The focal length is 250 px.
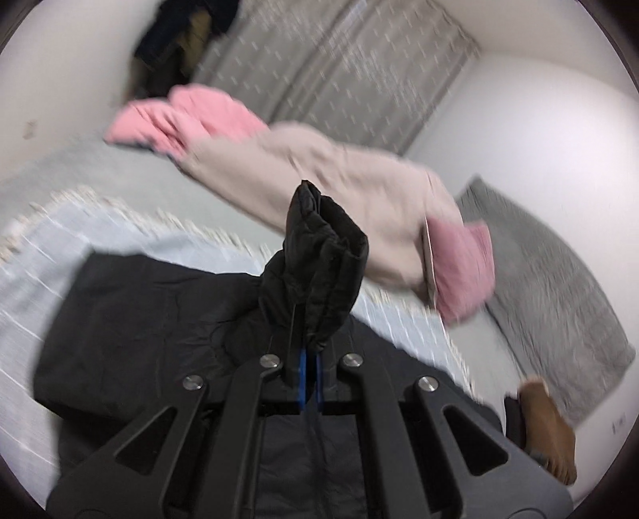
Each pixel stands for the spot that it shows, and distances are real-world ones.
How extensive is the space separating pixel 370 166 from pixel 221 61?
1568 mm

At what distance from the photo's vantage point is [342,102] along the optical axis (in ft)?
5.607

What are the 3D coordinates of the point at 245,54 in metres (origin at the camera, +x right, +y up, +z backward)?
(-0.480, 1.504, -1.316)

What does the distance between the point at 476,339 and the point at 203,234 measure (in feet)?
3.264

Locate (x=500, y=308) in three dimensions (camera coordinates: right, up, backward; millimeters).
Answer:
(1051, -287, -1040)

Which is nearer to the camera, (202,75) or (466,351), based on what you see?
(466,351)

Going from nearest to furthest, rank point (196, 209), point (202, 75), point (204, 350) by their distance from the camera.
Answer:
point (204, 350) → point (196, 209) → point (202, 75)

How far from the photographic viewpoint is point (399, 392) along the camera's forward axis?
6.7cm

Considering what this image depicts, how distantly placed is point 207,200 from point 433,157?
213.7 cm

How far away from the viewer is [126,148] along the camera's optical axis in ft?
1.617

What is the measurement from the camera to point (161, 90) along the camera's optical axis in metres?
1.260

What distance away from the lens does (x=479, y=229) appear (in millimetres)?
891

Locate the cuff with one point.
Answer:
(320, 256)

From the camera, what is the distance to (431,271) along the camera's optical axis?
71.9 centimetres

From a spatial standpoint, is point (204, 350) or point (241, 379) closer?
point (241, 379)

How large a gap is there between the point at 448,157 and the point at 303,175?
182.6 cm

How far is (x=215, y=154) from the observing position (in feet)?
1.826

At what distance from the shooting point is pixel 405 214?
2.305ft
